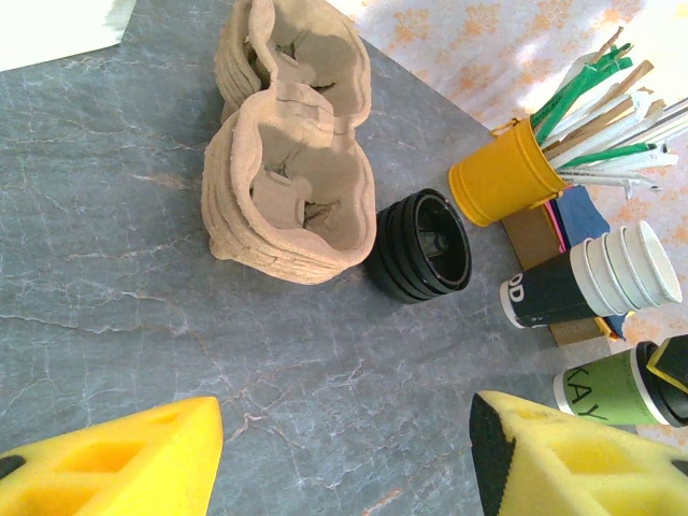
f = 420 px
quick one: in the image, would the carrier go down or up to get to the stacked cups?
down
To get to the stacked cups in this view, which way must the carrier slide, left or right?
right
does moving the stacked cups to the carrier mean bringing it closer to the camera or farther from the camera?
closer
Is the stacked cups too wide to fit between gripper fingers that open to 5 centimetres? Yes or no?
yes
